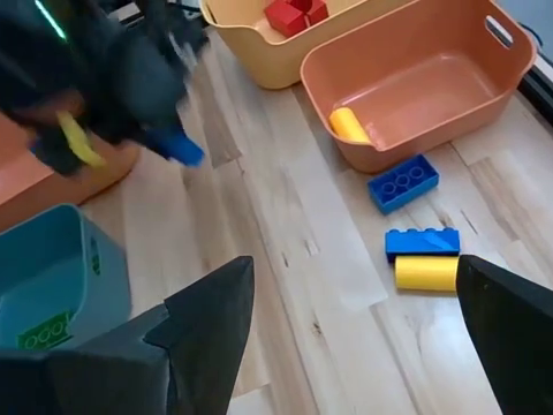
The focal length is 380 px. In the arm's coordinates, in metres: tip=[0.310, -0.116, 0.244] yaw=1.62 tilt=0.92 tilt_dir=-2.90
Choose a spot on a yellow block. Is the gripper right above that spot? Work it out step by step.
Yellow block: at (346, 125)
Spot straight below the gripper: (399, 377)
Offset right in the picture ≈ -0.029 m
Offset up in the picture ≈ 0.248 m
Picture right, in the arm's axes = (cos(yaw), sin(yaw)) = (cos(1.62), sin(1.62)) = (-0.049, 0.999)
Picture up, in the arm's axes = (-sin(yaw), cos(yaw)) = (-0.999, -0.049)
Move = offset right × picture right + offset up × picture up = -0.029 × (-0.049, 0.999) + 0.248 × (-0.999, -0.049) = (-0.246, -0.041) m
Goal = tip + move = (0.310, -0.116) + (-0.246, -0.041) = (0.064, -0.157) m
Distance to move = √((-0.246)² + (-0.041)²) = 0.249 m
Lined up (within 0.02 m)? 0.249 ≥ 0.02, so no
